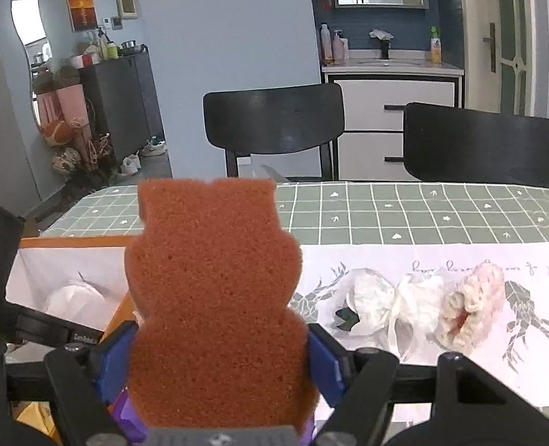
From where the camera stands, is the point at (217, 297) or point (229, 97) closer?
The point at (217, 297).
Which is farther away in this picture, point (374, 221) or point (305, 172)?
Point (305, 172).
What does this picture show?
A gripper holds a large reddish-brown object above a table, with dark chairs and a kitchen area in the background.
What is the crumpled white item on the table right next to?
A crumpled pink item.
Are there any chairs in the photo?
Yes, dark ones.
